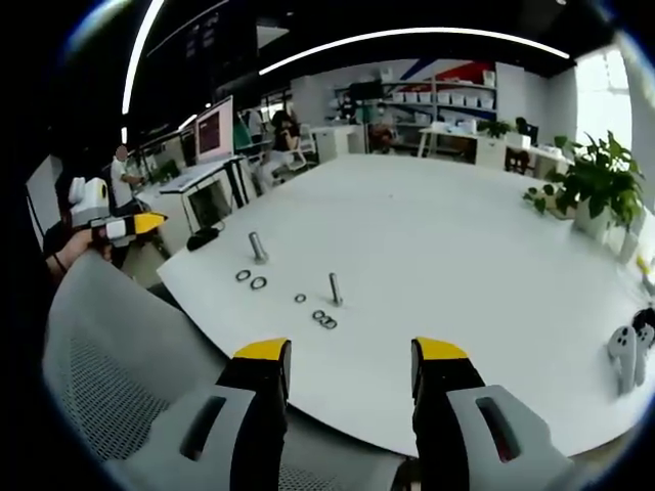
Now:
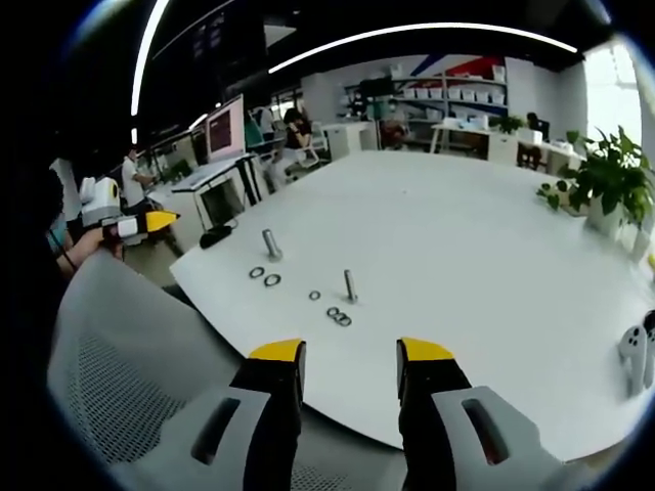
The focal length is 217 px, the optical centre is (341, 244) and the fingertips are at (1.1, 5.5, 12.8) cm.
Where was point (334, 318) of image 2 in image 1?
[320, 321]
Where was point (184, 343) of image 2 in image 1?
[172, 344]
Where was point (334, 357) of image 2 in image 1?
[319, 359]
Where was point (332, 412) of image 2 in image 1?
[319, 414]
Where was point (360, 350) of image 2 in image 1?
[346, 352]
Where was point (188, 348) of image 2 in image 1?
[176, 349]
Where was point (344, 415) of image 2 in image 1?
[331, 417]
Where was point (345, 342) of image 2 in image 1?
[331, 344]
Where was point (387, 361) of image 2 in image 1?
[373, 364]
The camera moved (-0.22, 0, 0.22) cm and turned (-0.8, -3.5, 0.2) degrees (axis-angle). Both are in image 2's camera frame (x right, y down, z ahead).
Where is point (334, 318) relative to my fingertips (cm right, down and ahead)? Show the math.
Match in image 1: (320, 321)
Lens distortion: small
Corrected for the turn = (320, 321) rotated by (0.8, 3.5, -0.2) degrees = (334, 317)
Parallax in y = 317 − 318 = -1 px, too small to triangulate
Depth by eye ≈ 30.3 cm
Right of the camera ≈ -1.0 cm
Down from the camera ≈ 10.8 cm
Offset = (right, down, depth) − fingertips = (-1.0, 10.8, 30.3) − (1.1, 5.5, 12.8) = (-2.1, 5.3, 17.5) cm
Between the fingers? no
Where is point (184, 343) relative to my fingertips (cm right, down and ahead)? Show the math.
Match in image 1: (172, 344)
Lens distortion: too large to triangulate
Depth by eye ≈ 22.2 cm
Right of the camera ≈ -22.2 cm
Down from the camera ≈ 14.0 cm
Offset = (right, down, depth) − fingertips = (-22.2, 14.0, 22.2) − (1.1, 5.5, 12.8) = (-23.3, 8.5, 9.4) cm
Between the fingers? no
